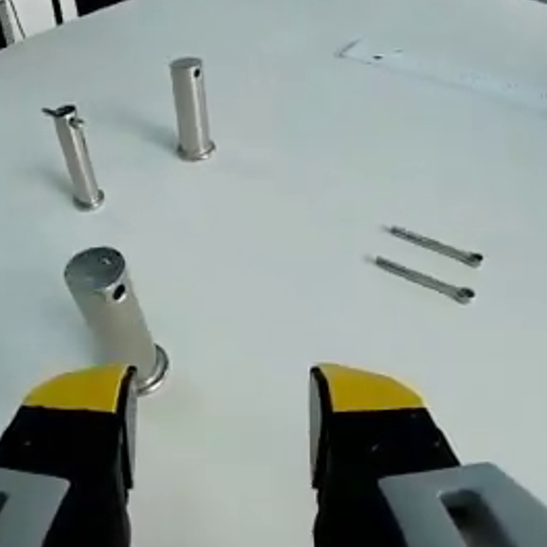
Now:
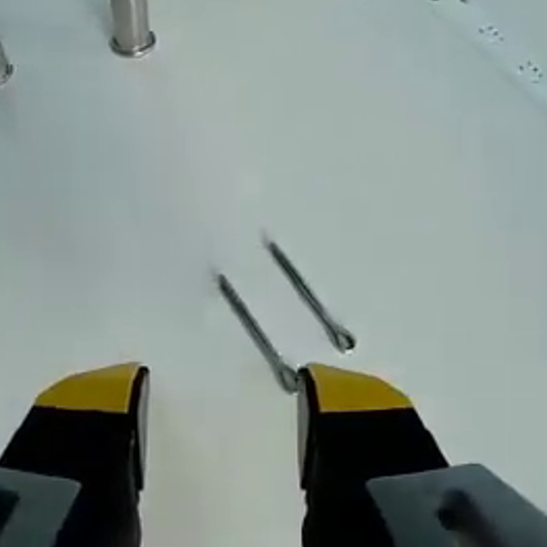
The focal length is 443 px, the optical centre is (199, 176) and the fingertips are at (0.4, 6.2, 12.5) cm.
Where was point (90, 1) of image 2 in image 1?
[141, 128]
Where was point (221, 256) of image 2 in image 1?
[366, 248]
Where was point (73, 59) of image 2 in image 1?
[153, 170]
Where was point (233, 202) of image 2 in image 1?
[348, 216]
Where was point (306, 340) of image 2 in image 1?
[455, 269]
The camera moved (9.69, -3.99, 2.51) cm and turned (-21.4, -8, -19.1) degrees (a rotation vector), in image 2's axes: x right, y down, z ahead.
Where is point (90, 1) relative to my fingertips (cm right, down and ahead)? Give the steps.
Match in image 1: (141, 128)
Lens distortion: large, but it has little effect on this depth
With the camera's turn undone = (141, 128) rotated by (21.4, 8, 19.1) degrees = (250, -60)
Shift in x = 250 - 90 = 160 px
Pixels from centre = 250 - 199 = 51 px
Depth = (focal length * move right - pixels from centre * move ahead) / shift = (443 * 9.69 - 51 * 2.51) / 160 = (4292.67 - 128.01) / 160 = 4164.66 / 160 = 26.0 cm
Right of the camera ~ -6.9 cm
Down from the camera ~ -11.1 cm
From the fingertips = (right, down, depth) - fingertips = (-6.9, -11.1, 26.0) - (0.4, 6.2, 12.5) = (-7.3, -17.3, 13.5) cm
Between the fingers? no
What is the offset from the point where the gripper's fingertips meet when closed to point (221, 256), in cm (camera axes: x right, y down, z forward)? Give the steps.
Match in image 1: (366, 248)
Lens distortion: large, but it has little effect on this depth
With the camera's turn undone = (366, 248) rotated by (21.4, 8, 19.1) degrees = (430, 147)
Shift in x = 430 - 221 = 209 px
Pixels from centre = 430 - 199 = 231 px
Depth = (focal length * move right - pixels from centre * move ahead) / shift = (443 * 9.69 - 231 * 2.51) / 209 = (4292.67 - 579.81) / 209 = 3712.86 / 209 = 17.8 cm
Right of the camera = (x - centre x) * depth / focal length = (221 - 199) * 17.8 / 443 = 0.9 cm
Down from the camera = (y - centre y) * depth / focal length = (256 - 176) * 17.8 / 443 = 3.2 cm
From the fingertips = (right, down, depth) - fingertips = (0.9, 3.2, 17.8) - (0.4, 6.2, 12.5) = (0.5, -3.0, 5.3) cm
Between the fingers? no
